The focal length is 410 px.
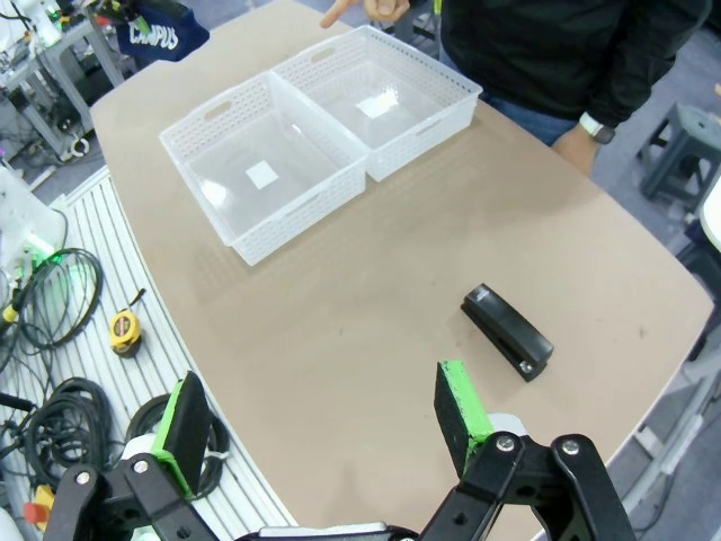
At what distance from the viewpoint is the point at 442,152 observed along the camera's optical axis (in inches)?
23.03

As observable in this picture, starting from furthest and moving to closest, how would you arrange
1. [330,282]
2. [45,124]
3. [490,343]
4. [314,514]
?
[45,124] > [330,282] > [490,343] > [314,514]

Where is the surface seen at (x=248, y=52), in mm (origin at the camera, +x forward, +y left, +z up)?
(785, 251, 502)

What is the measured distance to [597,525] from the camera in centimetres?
6.4

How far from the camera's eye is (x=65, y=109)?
6.734ft

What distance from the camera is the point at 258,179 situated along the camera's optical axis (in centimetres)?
59.1

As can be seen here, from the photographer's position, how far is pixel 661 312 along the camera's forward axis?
17.08 inches

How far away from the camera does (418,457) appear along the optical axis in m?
0.398

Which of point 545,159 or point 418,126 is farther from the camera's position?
point 545,159

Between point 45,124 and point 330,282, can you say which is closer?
point 330,282

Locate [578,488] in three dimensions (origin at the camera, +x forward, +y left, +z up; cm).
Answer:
(7.5, -5.0, -4.8)

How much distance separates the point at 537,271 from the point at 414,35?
191.1 cm

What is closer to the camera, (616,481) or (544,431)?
(544,431)

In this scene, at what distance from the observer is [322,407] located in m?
0.434

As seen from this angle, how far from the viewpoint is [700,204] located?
4.948ft

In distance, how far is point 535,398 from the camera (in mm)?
412

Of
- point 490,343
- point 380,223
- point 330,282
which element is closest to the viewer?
point 490,343

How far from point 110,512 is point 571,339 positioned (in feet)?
1.561

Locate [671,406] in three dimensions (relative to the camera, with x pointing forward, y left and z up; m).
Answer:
(1.205, -1.214, -0.498)

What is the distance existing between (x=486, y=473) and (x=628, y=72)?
606 millimetres

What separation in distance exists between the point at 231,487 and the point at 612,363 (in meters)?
0.541

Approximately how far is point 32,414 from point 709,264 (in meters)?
1.852

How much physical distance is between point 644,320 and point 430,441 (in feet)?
1.033
